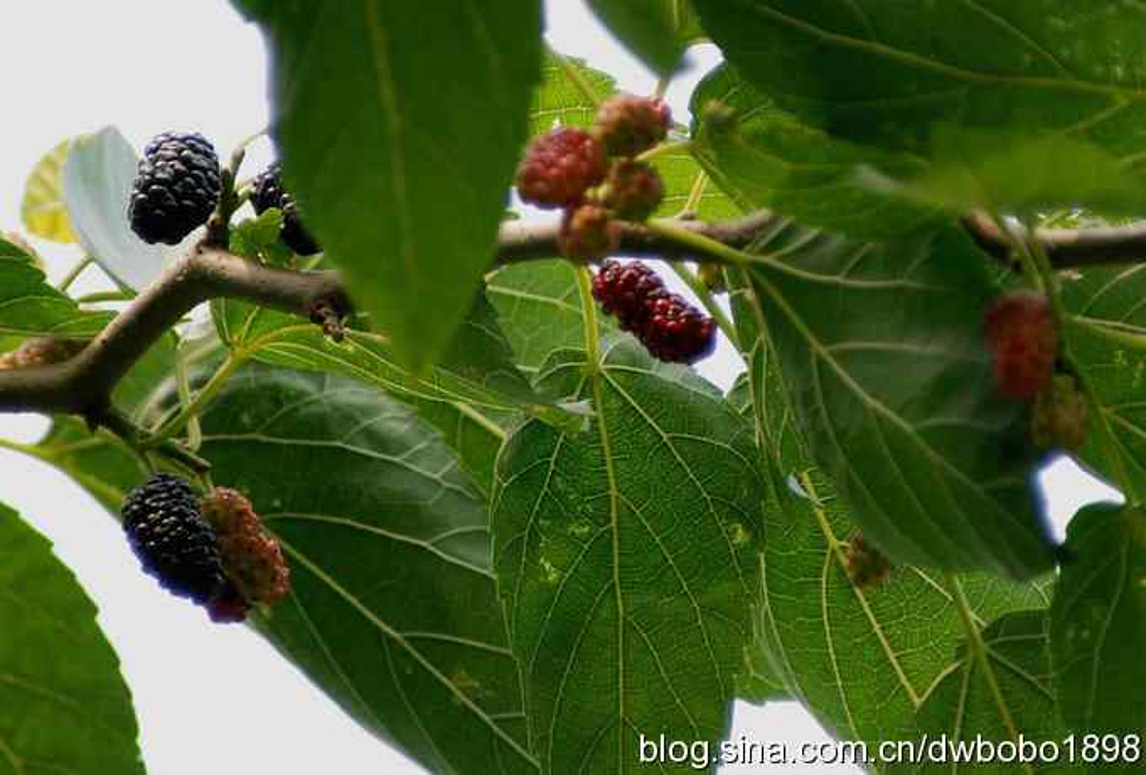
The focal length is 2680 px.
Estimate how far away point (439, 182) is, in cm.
34.3
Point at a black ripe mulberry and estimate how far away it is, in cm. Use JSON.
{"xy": [174, 538], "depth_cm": 48.5}
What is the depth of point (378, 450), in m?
0.564
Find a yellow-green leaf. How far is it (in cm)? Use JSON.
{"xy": [48, 197], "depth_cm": 67.7}
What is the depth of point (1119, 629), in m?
0.423
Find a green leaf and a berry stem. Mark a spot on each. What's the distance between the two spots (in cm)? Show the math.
Green leaf: pixel (841, 615), depth ≈ 52.4 cm
Berry stem: pixel (145, 440), depth ≈ 50.4 cm
Offset across the image ≈ 13.8 cm
Depth offset = 52.4 − 50.4 = 2.0 cm
Straight-line distance = √(offset across the image² + depth offset²) = √(13.8² + 2.0²) = 13.9 cm
